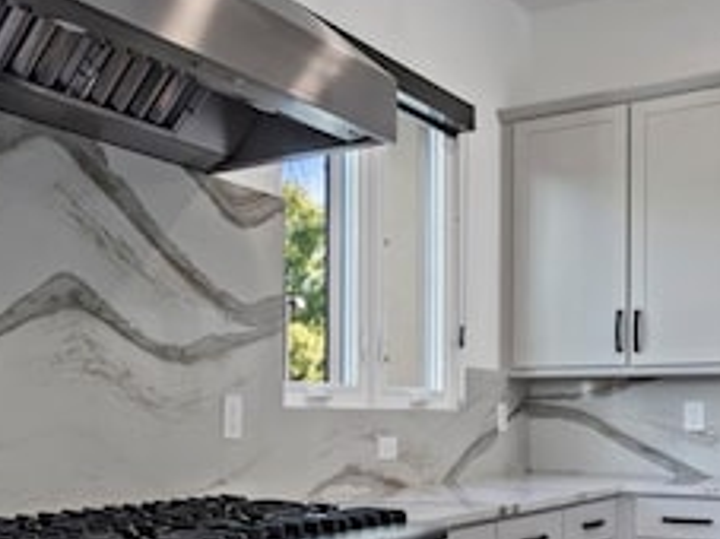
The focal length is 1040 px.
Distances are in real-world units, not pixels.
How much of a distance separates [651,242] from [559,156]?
537 millimetres

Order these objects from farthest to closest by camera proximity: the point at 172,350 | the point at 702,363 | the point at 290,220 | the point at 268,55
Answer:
1. the point at 702,363
2. the point at 290,220
3. the point at 172,350
4. the point at 268,55

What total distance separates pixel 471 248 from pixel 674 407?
1.08m

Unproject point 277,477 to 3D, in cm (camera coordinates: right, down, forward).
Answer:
(-25, 61, 301)

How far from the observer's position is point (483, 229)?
441 centimetres

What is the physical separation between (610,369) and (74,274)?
2.52 m

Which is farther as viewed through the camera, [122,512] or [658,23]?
[658,23]

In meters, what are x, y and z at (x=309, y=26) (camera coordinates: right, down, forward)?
(-0.11, -0.47, 2.18)

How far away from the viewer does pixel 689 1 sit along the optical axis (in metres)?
4.54

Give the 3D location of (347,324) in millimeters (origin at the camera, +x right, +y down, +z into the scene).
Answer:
(-50, 198, 3575)

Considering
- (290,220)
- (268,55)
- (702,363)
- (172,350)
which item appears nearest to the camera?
(268,55)

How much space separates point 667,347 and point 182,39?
112 inches

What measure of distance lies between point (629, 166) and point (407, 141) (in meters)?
0.92

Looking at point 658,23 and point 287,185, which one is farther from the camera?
point 658,23

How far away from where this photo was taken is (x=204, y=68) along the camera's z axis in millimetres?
1983

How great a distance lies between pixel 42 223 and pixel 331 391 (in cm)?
132

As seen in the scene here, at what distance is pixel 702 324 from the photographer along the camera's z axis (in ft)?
13.5

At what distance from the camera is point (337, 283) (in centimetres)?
357

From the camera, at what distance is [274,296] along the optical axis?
3085 mm

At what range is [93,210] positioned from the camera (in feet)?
8.09

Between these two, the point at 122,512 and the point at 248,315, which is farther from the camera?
the point at 248,315

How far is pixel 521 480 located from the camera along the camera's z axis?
4.23 meters

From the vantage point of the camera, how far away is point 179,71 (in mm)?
2194
